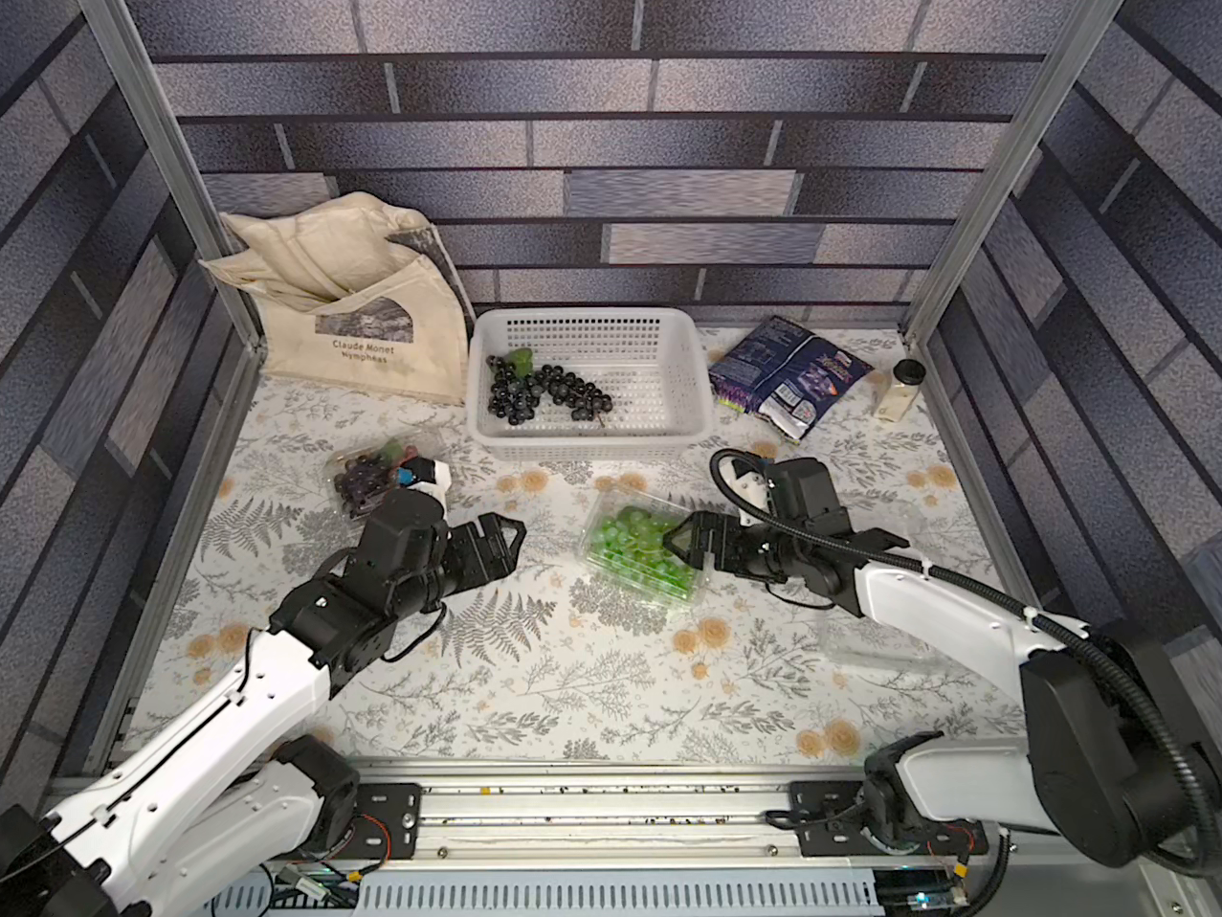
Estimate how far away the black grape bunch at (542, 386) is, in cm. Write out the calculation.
Actual size ≈ 17.6 cm
Edges: (487, 386), (596, 386)
Apparent size = 596 − 487 = 109 px
Focal length ≈ 690 px
Depth = focal length × actual size ÷ apparent size = 690 × 17.6 ÷ 109 = 111.4 cm
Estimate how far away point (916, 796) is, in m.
0.635
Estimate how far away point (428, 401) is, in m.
1.130
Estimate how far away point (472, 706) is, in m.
0.837
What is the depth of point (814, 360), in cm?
112.7
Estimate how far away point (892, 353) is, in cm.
120.5
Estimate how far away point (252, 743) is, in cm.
49.3
